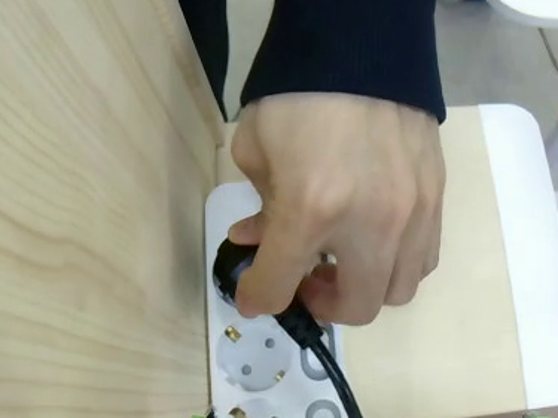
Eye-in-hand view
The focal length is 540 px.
Looking at this photo, what's the depth of the socket block seen at (277, 415)?
A. 40.4 centimetres
B. 103.0 centimetres
C. 25.3 centimetres
D. 64.5 centimetres
Answer: C. 25.3 centimetres
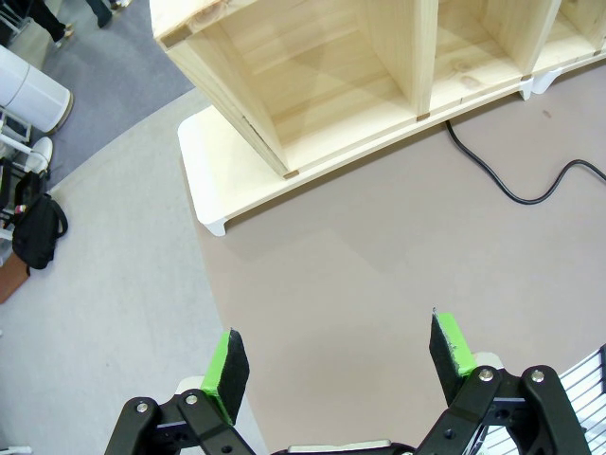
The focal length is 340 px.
Looking at this photo, what's the depth of the shelf seen at (361, 84)?
A. 43.9 centimetres
B. 26.6 centimetres
C. 120.2 centimetres
D. 72.7 centimetres
Answer: A. 43.9 centimetres
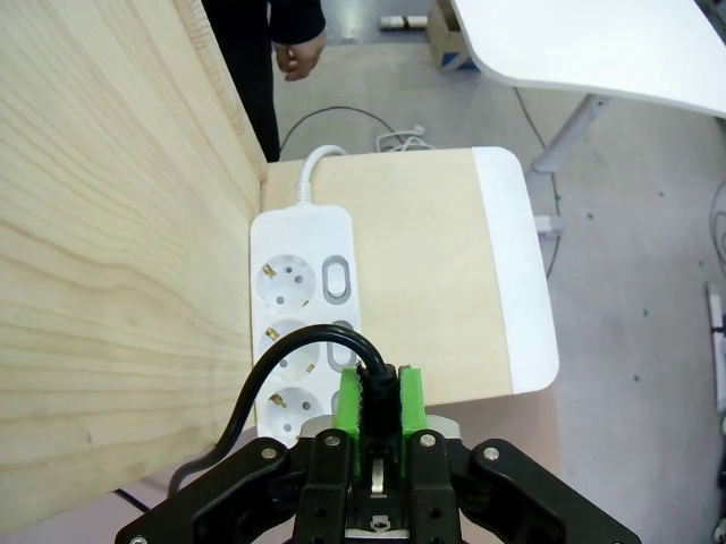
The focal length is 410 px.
Looking at this photo, what's the depth of the black plug seen at (374, 372)?
A. 13.0 centimetres
B. 21.3 centimetres
C. 34.7 centimetres
Answer: A. 13.0 centimetres
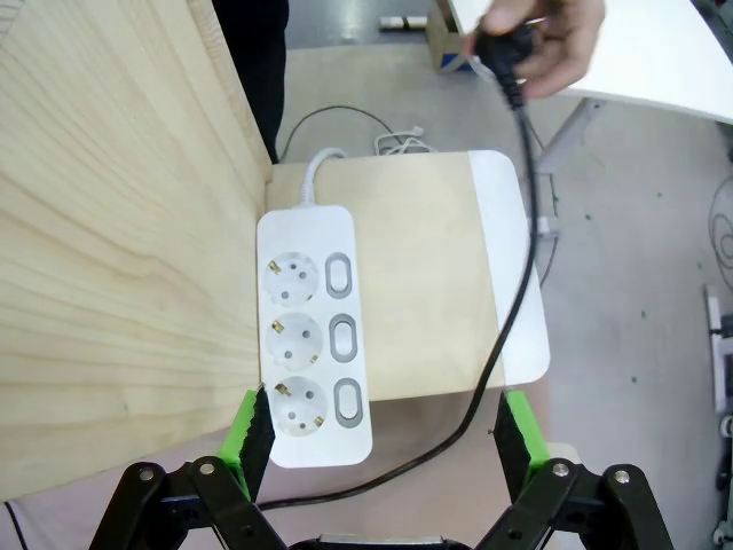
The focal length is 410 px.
Looking at this photo, what's the depth of the white three-socket power strip seen at (308, 332)?
A. 71.3 centimetres
B. 27.3 centimetres
C. 16.9 centimetres
D. 44.1 centimetres
Answer: B. 27.3 centimetres
